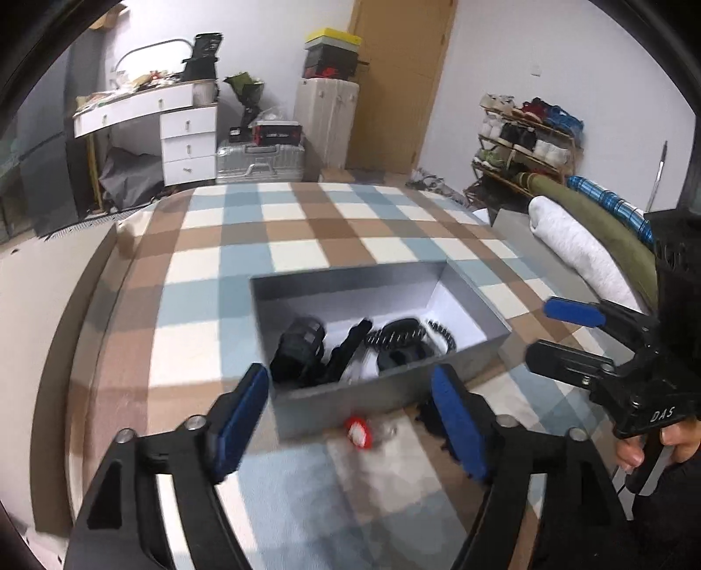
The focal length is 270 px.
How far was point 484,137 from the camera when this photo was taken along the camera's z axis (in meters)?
1.279

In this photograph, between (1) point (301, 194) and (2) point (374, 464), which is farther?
(1) point (301, 194)

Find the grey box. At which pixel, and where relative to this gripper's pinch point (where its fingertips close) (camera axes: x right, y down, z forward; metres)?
(386,390), offset (0.021, 0.019, 0.023)

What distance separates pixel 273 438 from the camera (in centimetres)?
15.9

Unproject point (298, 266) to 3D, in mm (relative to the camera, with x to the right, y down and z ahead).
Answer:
(-60, -38, 305)

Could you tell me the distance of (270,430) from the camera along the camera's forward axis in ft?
0.534

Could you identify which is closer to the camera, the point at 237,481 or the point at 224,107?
the point at 237,481

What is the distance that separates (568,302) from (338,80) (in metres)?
1.640

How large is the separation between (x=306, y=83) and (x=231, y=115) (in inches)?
23.27

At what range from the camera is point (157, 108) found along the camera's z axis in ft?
2.944

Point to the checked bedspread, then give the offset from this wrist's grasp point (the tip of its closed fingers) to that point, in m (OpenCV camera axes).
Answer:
[306, 245], offset (-0.057, -0.105, 0.211)

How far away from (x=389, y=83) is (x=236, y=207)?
6.892 ft

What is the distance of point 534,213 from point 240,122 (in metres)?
1.915

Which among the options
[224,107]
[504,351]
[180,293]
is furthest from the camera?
[224,107]

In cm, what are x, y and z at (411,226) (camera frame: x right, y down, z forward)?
(10.5, -12.6, 44.7)

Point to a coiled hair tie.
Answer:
(394, 335)

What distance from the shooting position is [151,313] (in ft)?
0.691

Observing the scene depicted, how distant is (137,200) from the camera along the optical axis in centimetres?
121.0

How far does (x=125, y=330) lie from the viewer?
0.616ft

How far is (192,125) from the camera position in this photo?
3.562 ft
